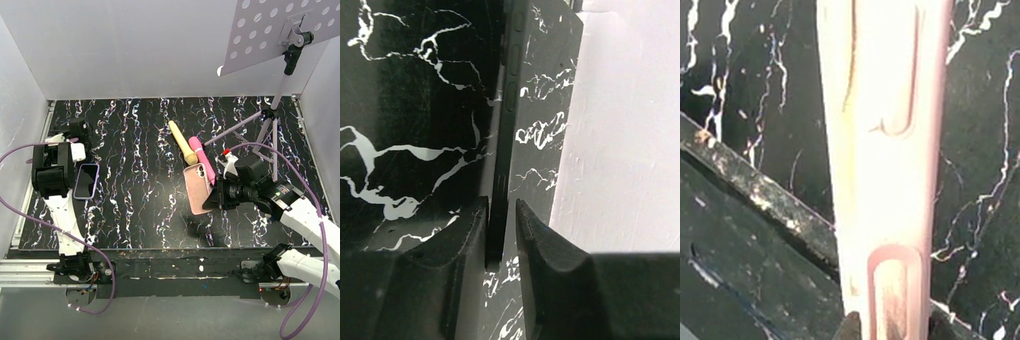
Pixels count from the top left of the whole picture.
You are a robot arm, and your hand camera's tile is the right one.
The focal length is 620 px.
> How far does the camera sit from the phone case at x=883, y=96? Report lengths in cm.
8.5
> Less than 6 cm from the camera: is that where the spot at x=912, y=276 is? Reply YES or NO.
NO.
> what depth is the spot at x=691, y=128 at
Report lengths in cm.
43.9
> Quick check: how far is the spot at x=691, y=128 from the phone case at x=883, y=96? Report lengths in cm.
37.2
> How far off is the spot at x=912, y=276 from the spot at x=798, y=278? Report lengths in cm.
30.4
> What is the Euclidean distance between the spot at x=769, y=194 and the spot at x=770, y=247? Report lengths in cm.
3.5
